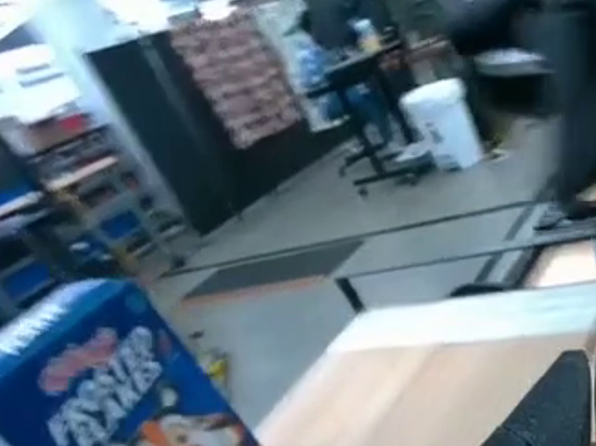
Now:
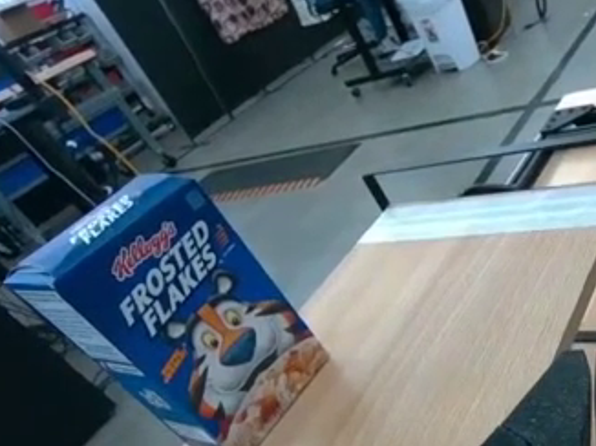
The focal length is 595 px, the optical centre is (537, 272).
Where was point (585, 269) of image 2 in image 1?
hidden
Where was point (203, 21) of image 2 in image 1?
[218, 128]
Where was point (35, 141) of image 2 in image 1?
[44, 245]
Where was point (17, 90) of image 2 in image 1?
[33, 197]
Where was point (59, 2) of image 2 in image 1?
[88, 115]
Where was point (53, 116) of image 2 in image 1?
[65, 220]
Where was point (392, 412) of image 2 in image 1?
out of view
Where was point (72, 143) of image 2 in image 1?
[81, 246]
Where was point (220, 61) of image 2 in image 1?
[232, 165]
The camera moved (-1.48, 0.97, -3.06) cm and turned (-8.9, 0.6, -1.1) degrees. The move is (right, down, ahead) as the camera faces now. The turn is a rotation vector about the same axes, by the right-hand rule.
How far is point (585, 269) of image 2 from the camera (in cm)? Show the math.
In image 1: hidden, so can't triangulate
Depth ≈ 31.7 cm
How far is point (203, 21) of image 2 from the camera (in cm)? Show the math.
In image 1: (218, 128)
Lens distortion: small
Without the rotation = (218, 128) rotated by (8.9, -0.6, 1.1) degrees = (197, 18)
Disparity in x = 197 - 203 = -6 px, too small to triangulate
Depth ≈ 460.7 cm
